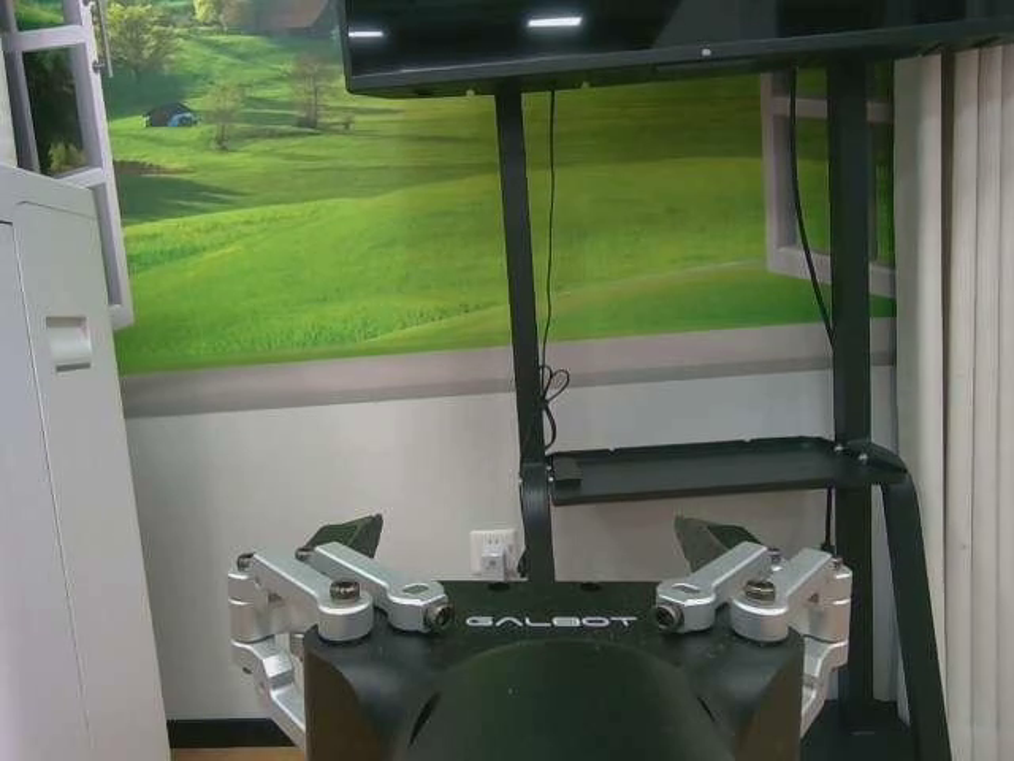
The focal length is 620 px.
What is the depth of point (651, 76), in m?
0.870
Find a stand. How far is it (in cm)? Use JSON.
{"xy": [850, 466], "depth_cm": 87.5}
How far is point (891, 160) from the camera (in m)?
1.025
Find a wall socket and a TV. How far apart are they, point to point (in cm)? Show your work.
Wall socket: at (495, 546), depth ≈ 116.7 cm
TV: at (406, 48), depth ≈ 82.8 cm
Offset across the image ≈ 76.4 cm
Depth offset = 116.7 − 82.8 = 33.9 cm
Total distance = √(offset across the image² + depth offset²) = √(76.4² + 33.9²) = 83.6 cm
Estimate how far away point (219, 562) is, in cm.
121.4
